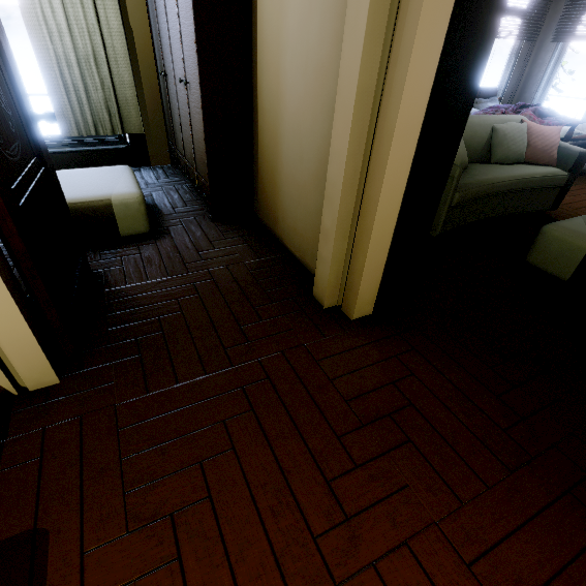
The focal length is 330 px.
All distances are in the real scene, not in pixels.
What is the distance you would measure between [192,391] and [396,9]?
1854 millimetres

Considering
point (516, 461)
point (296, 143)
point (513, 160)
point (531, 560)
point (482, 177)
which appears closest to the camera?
point (531, 560)

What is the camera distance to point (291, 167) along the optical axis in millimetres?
2441

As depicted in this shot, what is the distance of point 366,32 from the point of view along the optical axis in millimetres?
1371

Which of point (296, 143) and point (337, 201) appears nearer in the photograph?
point (337, 201)

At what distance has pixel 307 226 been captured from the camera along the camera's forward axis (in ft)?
7.97

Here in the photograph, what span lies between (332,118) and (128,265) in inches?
68.8

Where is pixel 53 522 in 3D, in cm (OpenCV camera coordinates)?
(-84, 80, 110)

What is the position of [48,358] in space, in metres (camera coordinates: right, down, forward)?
(-1.14, 0.30, 1.49)

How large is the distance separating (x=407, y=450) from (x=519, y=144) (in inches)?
140

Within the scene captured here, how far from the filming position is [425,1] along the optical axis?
124 cm

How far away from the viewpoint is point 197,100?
9.00 feet

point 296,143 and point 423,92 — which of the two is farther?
point 296,143

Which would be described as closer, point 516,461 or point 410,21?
point 410,21

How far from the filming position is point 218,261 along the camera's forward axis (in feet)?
8.47

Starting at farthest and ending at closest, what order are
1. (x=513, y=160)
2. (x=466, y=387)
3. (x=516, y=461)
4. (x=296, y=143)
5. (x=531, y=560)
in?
1. (x=513, y=160)
2. (x=296, y=143)
3. (x=466, y=387)
4. (x=516, y=461)
5. (x=531, y=560)

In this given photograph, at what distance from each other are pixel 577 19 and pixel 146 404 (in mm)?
8772

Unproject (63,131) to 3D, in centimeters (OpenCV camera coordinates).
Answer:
(-265, -186, 380)

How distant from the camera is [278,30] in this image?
2.20 meters

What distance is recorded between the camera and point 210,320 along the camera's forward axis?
201cm

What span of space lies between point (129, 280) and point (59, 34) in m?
3.03

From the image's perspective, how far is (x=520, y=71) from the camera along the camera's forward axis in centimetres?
642

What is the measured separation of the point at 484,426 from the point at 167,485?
4.59 ft
